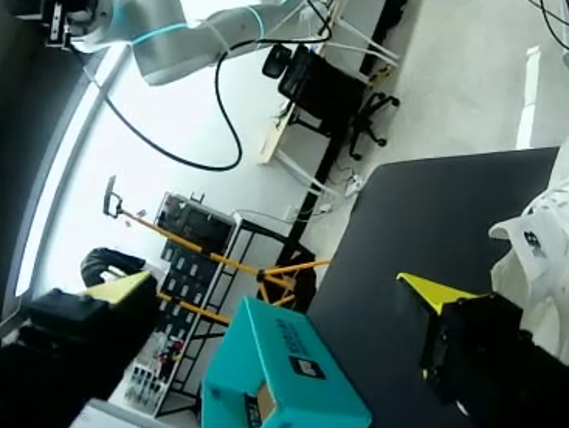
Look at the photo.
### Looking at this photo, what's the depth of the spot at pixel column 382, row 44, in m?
3.386m

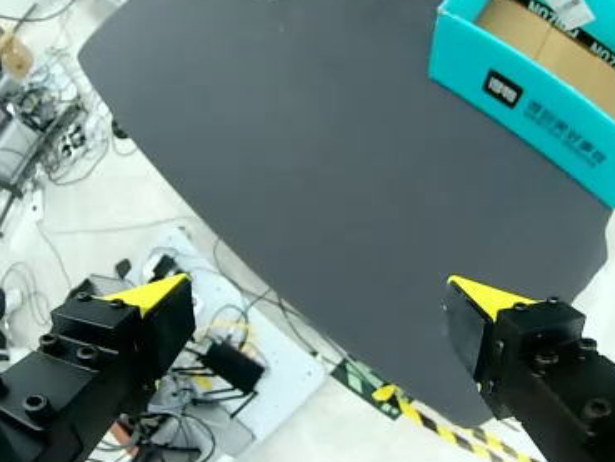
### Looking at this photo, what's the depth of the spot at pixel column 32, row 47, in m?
2.024m

